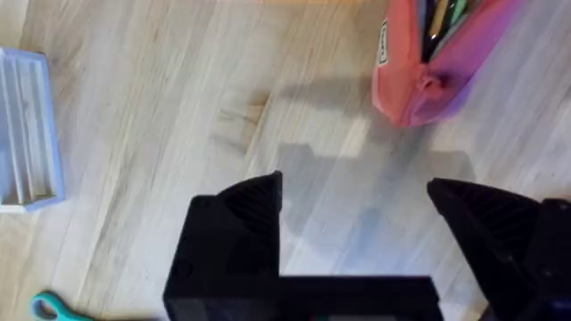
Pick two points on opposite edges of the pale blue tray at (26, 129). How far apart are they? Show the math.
Actual size ≈ 18.4 cm
Opposite edges: (32, 52), (32, 209)
Size in the image = 209 - 52 = 157 px
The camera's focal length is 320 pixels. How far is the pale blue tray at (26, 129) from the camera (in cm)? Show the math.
Depth = focal length × actual size / size in the image = 320 × 18.4 / 157 = 37.5 cm
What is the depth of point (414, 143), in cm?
31.8
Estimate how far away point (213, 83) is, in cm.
35.4
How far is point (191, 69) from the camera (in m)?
0.36
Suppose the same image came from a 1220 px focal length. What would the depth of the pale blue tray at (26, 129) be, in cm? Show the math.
Depth = focal length × actual size / size in the image = 1220 × 18.4 / 157 = 143.0 cm
